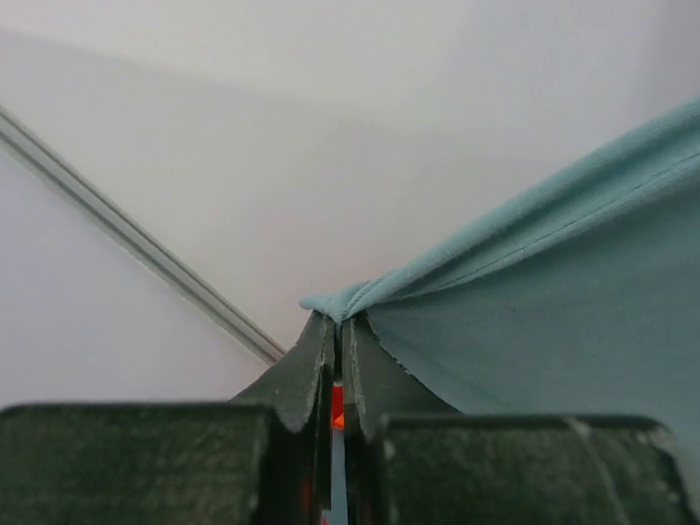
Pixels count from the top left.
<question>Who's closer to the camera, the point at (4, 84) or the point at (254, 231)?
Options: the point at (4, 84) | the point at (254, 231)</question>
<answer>the point at (4, 84)</answer>
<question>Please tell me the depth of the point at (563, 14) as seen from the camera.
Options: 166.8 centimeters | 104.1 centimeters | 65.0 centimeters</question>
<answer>65.0 centimeters</answer>
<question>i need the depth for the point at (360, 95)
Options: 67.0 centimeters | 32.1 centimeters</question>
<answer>67.0 centimeters</answer>
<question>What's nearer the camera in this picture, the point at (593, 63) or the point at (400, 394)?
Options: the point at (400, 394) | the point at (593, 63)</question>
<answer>the point at (400, 394)</answer>
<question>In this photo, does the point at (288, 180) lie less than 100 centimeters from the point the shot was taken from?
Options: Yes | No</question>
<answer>Yes</answer>
